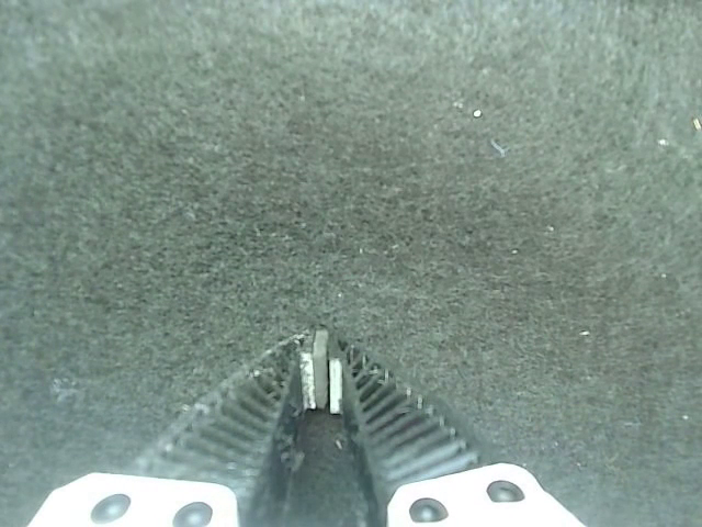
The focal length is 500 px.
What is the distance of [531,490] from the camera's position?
0.255 feet

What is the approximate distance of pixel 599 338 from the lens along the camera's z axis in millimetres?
135

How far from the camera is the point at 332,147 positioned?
12.2 centimetres

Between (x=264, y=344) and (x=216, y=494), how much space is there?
0.053 meters

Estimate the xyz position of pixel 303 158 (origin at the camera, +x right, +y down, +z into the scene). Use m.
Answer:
(-0.010, -0.024, 0.122)

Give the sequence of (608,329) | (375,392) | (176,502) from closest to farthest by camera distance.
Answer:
1. (176,502)
2. (375,392)
3. (608,329)

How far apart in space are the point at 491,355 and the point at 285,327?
55 mm

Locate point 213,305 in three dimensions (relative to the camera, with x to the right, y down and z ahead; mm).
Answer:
(-34, 13, 128)

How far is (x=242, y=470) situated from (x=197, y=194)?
0.221 feet

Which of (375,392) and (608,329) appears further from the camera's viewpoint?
(608,329)

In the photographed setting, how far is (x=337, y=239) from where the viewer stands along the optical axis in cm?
12.8

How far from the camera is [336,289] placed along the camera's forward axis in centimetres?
12.7

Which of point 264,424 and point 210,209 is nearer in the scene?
point 264,424

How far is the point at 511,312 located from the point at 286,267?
0.199 feet

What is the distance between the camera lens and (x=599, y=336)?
13.5cm

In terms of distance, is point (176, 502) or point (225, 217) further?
point (225, 217)

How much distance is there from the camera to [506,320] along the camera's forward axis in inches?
5.24

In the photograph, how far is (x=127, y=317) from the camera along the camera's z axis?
127 mm

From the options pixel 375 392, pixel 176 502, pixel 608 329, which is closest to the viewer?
pixel 176 502

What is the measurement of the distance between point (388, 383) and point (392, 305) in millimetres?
26

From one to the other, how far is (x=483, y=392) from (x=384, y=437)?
4.9 centimetres

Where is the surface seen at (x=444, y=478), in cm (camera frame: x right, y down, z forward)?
(1.6, 3.5, 8.0)

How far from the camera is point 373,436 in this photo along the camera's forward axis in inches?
3.67
